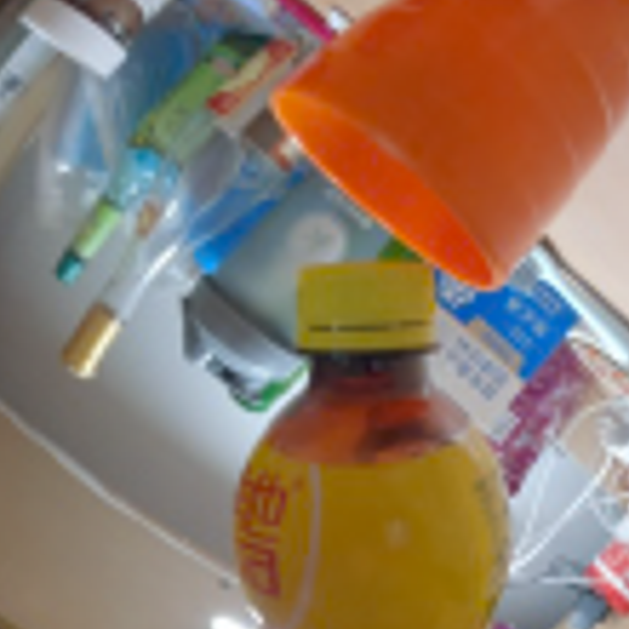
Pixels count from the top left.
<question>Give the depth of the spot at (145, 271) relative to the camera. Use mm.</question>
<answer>About 335 millimetres.</answer>
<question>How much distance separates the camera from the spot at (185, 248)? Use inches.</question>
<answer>About 14.0 inches.</answer>
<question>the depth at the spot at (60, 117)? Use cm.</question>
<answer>About 34.4 centimetres.</answer>
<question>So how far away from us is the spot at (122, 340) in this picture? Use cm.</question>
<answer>About 62.2 centimetres.</answer>
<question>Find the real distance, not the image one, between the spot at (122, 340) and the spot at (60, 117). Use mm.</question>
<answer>About 342 millimetres.</answer>
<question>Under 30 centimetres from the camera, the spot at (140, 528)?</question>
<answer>No.</answer>
